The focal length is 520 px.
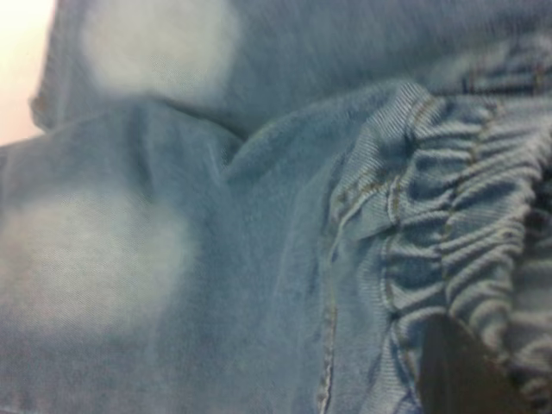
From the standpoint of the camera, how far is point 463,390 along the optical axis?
0.299 feet
